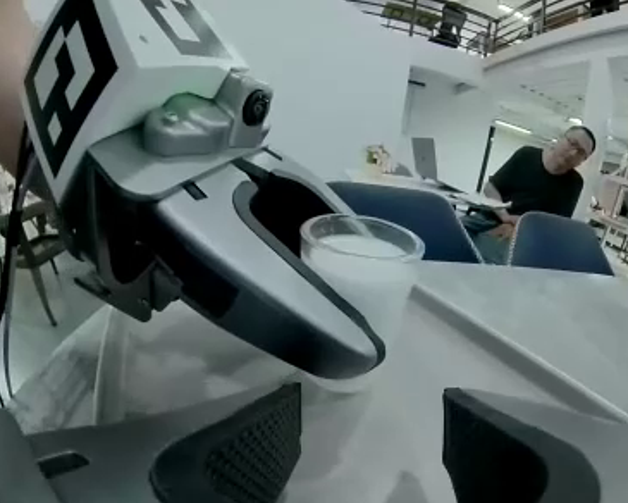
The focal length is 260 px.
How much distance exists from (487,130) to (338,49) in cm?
455.7

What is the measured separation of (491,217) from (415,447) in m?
1.550

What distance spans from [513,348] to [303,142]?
2859 mm

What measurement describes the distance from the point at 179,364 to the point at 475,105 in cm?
656.9

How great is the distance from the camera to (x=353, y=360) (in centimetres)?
11.0

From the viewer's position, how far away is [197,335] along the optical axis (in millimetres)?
206

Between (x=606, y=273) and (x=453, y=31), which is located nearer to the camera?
(x=606, y=273)

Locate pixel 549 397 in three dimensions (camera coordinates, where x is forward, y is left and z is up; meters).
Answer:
(0.125, -0.167, -0.108)

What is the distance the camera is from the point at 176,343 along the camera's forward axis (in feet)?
0.637

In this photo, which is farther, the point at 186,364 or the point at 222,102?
the point at 186,364

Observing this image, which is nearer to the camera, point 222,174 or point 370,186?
point 222,174

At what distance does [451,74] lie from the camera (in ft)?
11.414

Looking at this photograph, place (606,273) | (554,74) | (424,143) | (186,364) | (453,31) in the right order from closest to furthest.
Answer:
(186,364) < (606,273) < (424,143) < (554,74) < (453,31)

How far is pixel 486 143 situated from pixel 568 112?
196.0cm

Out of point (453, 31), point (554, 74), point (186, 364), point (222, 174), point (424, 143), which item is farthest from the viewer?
point (453, 31)

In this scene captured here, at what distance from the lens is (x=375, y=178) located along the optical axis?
1219 mm

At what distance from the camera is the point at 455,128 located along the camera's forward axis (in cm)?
484.3

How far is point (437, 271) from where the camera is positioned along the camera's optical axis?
1.142 ft

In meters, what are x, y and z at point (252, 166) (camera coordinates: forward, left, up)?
(0.148, 0.036, 0.049)

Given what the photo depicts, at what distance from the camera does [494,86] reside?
3431mm

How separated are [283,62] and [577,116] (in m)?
5.579

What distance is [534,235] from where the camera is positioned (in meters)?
0.465

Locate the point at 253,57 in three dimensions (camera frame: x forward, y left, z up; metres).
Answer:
(2.326, 0.676, 1.944)
